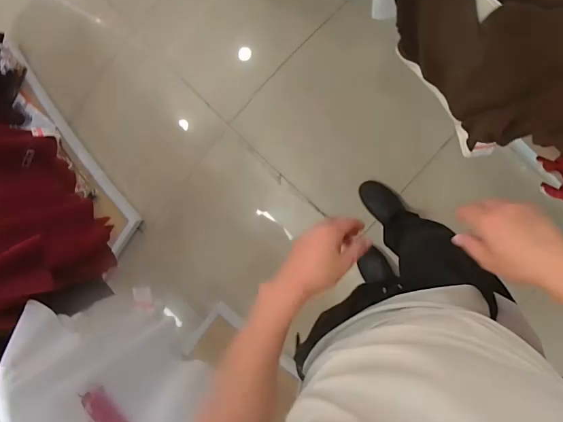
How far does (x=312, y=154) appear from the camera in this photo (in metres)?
1.475

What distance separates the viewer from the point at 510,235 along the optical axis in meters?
0.367

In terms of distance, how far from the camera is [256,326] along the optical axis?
42.2cm

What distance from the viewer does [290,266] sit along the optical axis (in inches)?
19.72

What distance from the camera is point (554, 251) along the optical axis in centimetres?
33.5
